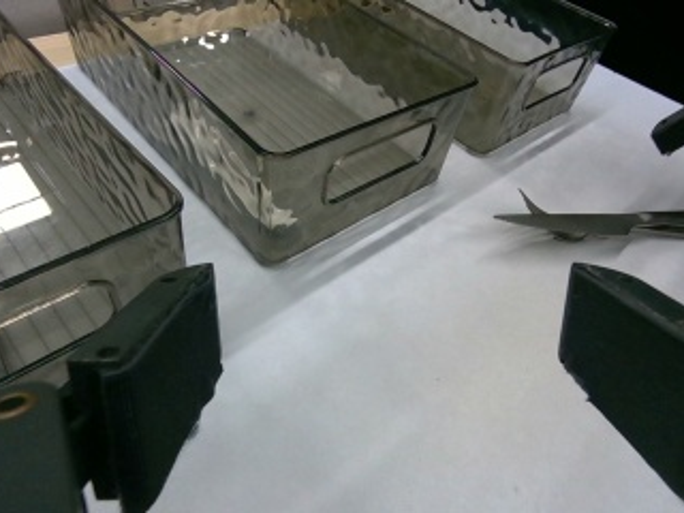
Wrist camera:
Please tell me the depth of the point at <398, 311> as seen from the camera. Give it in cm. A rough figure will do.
25 cm

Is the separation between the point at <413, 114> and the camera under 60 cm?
yes

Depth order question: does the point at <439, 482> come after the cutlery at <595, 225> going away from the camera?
no

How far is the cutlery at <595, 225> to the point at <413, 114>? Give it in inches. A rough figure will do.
6 in

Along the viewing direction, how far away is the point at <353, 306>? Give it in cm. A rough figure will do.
25 cm

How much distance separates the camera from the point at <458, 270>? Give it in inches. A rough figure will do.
11 in

